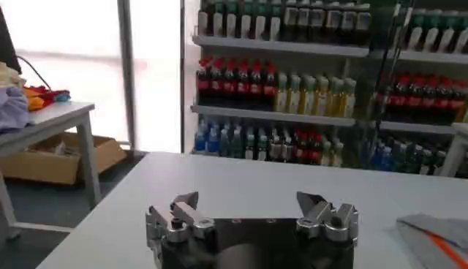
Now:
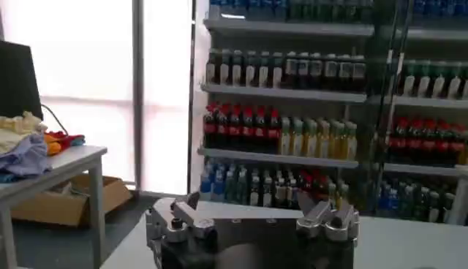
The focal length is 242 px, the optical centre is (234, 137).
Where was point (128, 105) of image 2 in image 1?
[117, 60]
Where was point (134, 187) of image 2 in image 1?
[129, 147]
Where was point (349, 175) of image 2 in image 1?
[344, 133]
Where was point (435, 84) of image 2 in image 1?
[443, 36]
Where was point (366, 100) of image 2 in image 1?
[368, 55]
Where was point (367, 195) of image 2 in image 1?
[361, 153]
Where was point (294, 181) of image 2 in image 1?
[289, 139]
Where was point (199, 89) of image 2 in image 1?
[191, 42]
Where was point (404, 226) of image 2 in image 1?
[400, 178]
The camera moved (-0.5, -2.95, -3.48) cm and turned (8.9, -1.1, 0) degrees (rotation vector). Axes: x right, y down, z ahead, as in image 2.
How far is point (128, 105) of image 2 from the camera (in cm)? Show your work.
Match in image 1: (117, 60)
Lens distortion: small
With the camera's turn undone = (117, 60) rotated by (-8.9, 1.1, 0) degrees = (127, 100)
Shift in y = 100 - 105 = -5 px, too small to triangulate
Depth ≈ 202.2 cm
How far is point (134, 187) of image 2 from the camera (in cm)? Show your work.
Match in image 1: (129, 147)
Lens distortion: small
With the camera's turn undone = (129, 147) rotated by (-8.9, 1.1, 0) degrees = (133, 185)
Shift in y = 185 - 187 = -2 px, too small to triangulate
Depth ≈ 215.3 cm
